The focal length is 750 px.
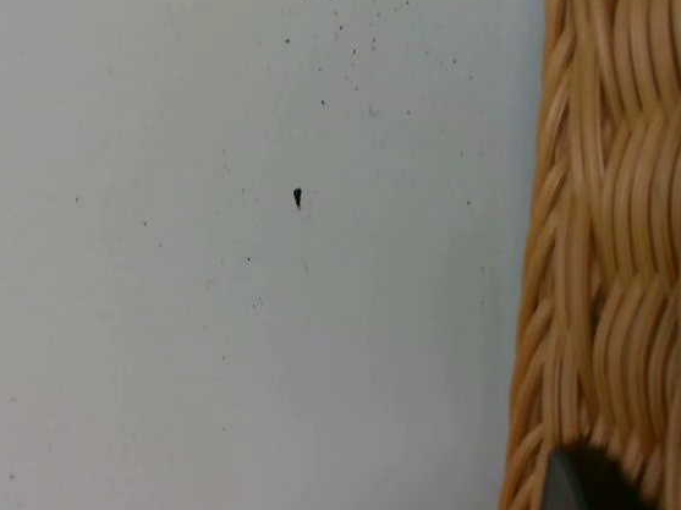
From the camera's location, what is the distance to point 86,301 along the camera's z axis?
0.549 ft

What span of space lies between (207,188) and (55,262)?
0.04m

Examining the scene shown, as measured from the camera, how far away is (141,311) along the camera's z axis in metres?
0.17

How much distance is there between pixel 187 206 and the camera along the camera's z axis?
17.6cm

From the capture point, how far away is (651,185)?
108 mm

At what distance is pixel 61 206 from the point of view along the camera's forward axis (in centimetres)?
16.5

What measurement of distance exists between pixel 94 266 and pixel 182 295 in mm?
20

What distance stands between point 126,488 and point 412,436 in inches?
3.07

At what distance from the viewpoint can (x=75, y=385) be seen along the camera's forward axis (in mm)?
168

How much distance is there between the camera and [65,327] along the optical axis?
16.7 centimetres

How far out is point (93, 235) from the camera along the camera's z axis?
16.7cm

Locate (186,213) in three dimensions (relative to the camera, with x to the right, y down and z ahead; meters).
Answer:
(-0.036, -0.010, 0.175)

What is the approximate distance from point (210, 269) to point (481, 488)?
0.349 feet

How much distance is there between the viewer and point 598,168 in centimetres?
11.5

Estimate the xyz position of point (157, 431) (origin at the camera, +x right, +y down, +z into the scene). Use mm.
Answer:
(-43, 41, 176)

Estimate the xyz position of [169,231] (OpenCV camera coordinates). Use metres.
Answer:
(-0.039, -0.005, 0.173)

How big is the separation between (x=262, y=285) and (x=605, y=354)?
0.314 ft
